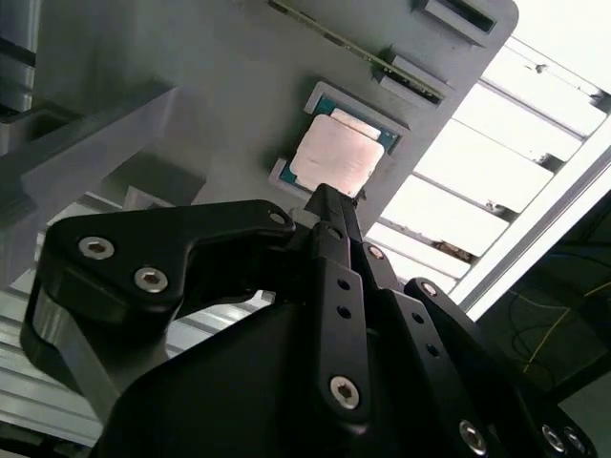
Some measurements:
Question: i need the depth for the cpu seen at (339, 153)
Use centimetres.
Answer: Approx. 20.8 centimetres

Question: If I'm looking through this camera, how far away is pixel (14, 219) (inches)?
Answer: Approx. 3.9 inches

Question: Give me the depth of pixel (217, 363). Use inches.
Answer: Approx. 2.7 inches

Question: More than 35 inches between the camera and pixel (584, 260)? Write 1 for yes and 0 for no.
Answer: 1

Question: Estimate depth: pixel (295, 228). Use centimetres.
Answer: Approx. 12.9 centimetres

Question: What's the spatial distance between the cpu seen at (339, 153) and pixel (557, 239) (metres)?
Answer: Approx. 0.163 metres

